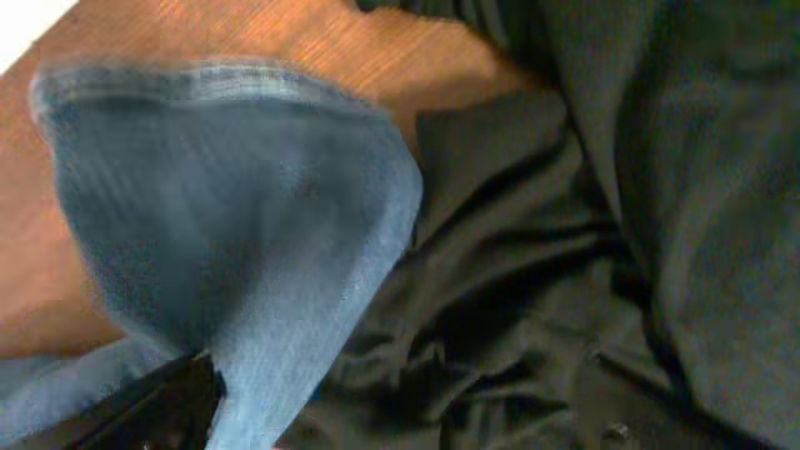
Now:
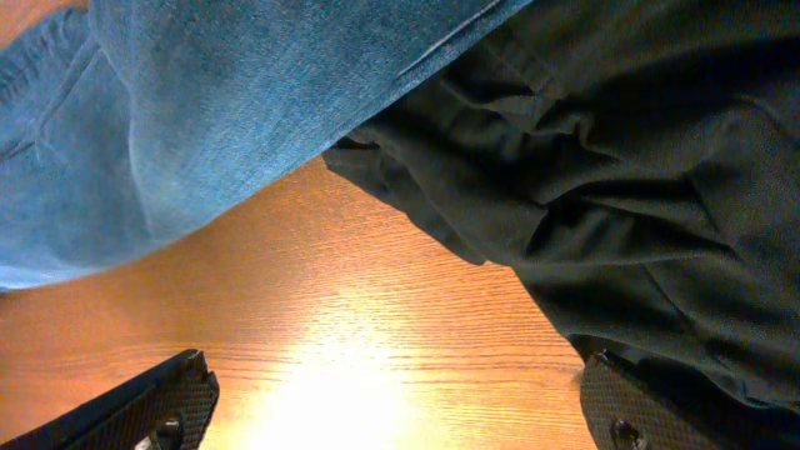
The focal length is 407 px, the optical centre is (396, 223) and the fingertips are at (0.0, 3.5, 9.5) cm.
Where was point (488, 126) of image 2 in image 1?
[371, 369]
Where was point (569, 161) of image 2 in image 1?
[438, 381]
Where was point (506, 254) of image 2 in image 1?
out of view
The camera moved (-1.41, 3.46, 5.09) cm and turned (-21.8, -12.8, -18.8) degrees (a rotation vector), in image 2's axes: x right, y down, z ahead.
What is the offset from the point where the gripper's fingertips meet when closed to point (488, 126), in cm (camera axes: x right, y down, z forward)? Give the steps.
In image 1: (371, 369)
Lens distortion: small
Without the rotation = (371, 369) rotated by (21.8, 12.8, 18.8) degrees = (442, 210)
Disparity in y = 210 - 126 = 84 px
Pixels from centre = 210 - 223 = -13 px
Depth = (focal length * move down - pixels from centre * move ahead) / disparity = (407 * 3.46 - (-13) * 5.09) / 84 = (1408.22 - (-66.17)) / 84 = 1474.39 / 84 = 17.6 cm
Right of the camera = (x - centre x) * depth / focal length = (488 - 396) * 17.6 / 407 = 4.0 cm
Down from the camera = (y - centre y) * depth / focal length = (126 - 223) * 17.6 / 407 = -4.2 cm
From the fingertips = (right, down, depth) - fingertips = (4.0, -4.2, 17.6) - (0.0, 3.5, 9.5) = (4.0, -7.7, 8.1) cm
Would closing now pinch that exact spot? no
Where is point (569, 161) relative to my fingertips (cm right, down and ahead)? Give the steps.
In image 1: (438, 381)
Lens distortion: small
Without the rotation = (438, 381) rotated by (21.8, 12.8, 18.8) degrees = (499, 243)
Disparity in y = 243 - 161 = 82 px
Pixels from centre = 243 - 223 = 20 px
Depth = (focal length * move down - pixels from centre * move ahead) / disparity = (407 * 3.46 - 20 * 5.09) / 82 = (1408.22 - 101.8) / 82 = 1306.42 / 82 = 15.9 cm
Right of the camera = (x - centre x) * depth / focal length = (569 - 396) * 15.9 / 407 = 6.8 cm
Down from the camera = (y - centre y) * depth / focal length = (161 - 223) * 15.9 / 407 = -2.4 cm
From the fingertips = (right, down, depth) - fingertips = (6.8, -2.4, 15.9) - (0.0, 3.5, 9.5) = (6.8, -5.9, 6.4) cm
Would closing now pinch that exact spot? no
